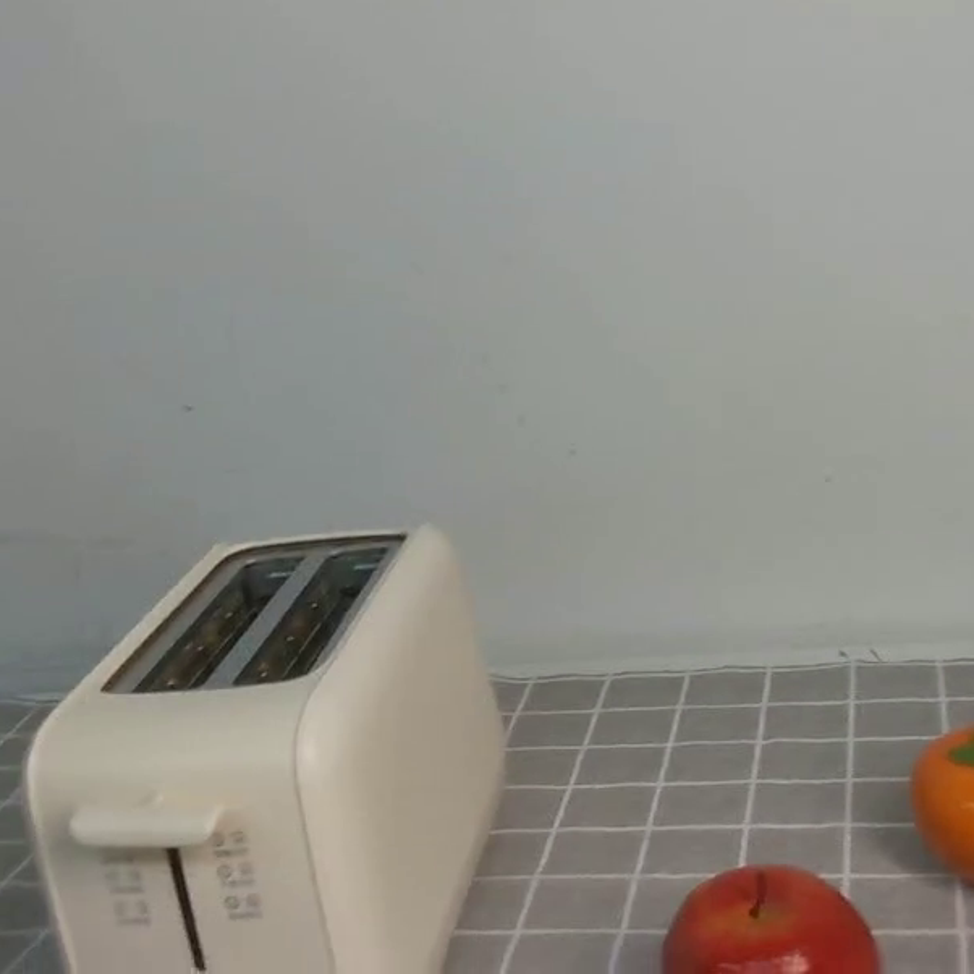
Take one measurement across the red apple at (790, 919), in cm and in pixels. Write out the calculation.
Physical span ≈ 6.7 cm
Endpoints: (673, 919), (864, 919)
Apparent span = 864 - 673 = 191 px
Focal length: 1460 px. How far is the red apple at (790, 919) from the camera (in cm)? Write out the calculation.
Distance = focal length · physical span / apparent span = 1460 · 6.7 / 191 = 51.2 cm
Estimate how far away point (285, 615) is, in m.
0.60
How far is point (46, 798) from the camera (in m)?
0.52
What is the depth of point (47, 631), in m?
0.92
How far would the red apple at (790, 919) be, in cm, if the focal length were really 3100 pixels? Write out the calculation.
Distance = focal length · physical span / apparent span = 3100 · 6.7 / 191 = 108.7 cm
